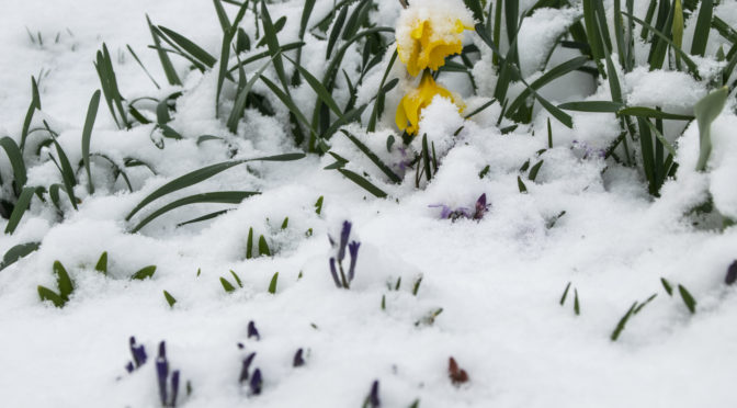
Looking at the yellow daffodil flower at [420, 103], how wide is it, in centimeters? ~6.1 centimeters.
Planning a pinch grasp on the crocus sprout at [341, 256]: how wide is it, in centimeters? ~2.1 centimeters.
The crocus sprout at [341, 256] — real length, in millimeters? ~54 millimeters.
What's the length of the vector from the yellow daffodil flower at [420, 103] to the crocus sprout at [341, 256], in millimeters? ~267 millimeters.
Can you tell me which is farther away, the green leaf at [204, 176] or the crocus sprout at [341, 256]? The green leaf.
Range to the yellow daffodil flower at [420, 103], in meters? ~0.848 meters.
